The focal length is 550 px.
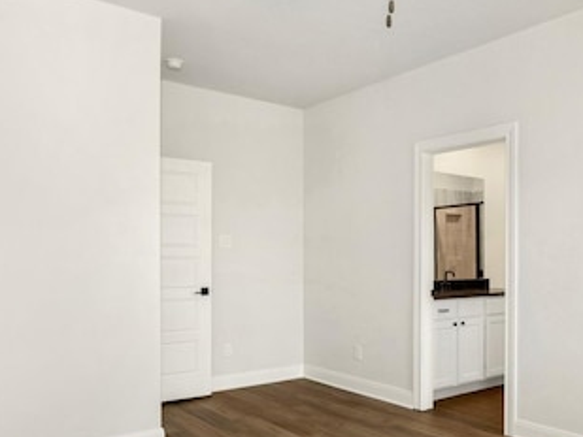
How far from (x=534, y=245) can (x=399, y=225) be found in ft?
4.26

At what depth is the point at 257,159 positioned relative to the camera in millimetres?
5507

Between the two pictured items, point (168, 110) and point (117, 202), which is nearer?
point (117, 202)

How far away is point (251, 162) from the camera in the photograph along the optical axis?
5.47 meters

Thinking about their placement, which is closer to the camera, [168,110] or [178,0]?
[178,0]

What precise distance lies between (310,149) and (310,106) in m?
0.43

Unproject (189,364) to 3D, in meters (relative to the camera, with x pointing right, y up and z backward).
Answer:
(-0.88, -1.30, -4.87)

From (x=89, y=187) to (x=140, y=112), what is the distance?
1.94 ft

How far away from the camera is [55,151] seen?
344 centimetres

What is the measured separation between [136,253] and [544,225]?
8.72 feet

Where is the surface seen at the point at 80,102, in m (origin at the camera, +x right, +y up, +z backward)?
(-1.25, 0.69, -3.54)

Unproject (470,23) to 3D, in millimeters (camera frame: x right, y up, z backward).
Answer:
(1192, 1276, -3594)

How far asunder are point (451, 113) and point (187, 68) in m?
2.18

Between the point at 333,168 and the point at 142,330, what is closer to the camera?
the point at 142,330

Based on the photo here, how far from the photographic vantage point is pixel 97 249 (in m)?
3.51

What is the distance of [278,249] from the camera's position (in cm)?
557

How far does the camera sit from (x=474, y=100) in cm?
397

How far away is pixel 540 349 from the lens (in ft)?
11.2

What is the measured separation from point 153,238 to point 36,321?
0.83 m

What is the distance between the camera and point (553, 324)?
3.35 m

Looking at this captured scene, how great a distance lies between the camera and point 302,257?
5.69 metres
